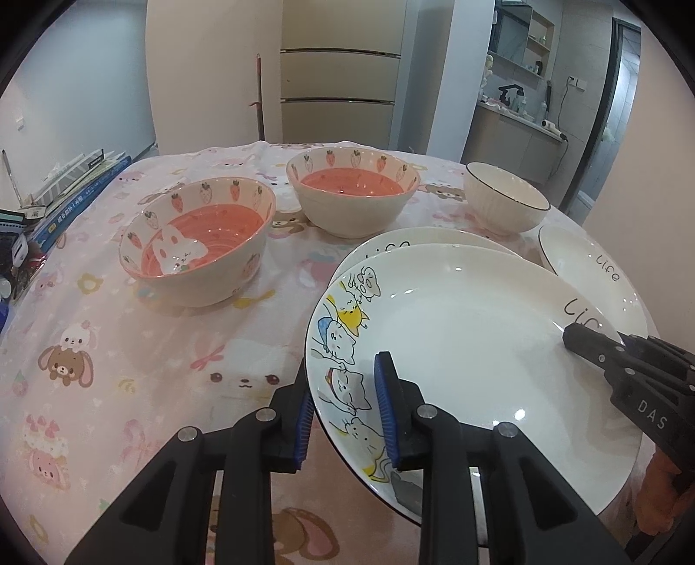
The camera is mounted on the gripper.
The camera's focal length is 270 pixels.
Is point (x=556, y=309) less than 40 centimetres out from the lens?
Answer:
Yes
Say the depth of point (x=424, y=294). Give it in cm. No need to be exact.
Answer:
It's 19 centimetres away.
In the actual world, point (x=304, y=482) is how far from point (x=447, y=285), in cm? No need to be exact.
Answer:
I get 16 centimetres.
